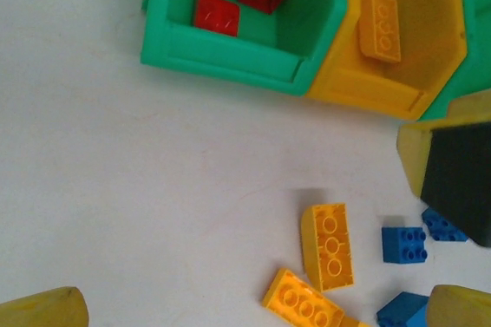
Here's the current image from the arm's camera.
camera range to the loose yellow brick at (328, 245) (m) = 0.266
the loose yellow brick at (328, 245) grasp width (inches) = 1.5
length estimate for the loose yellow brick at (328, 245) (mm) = 65
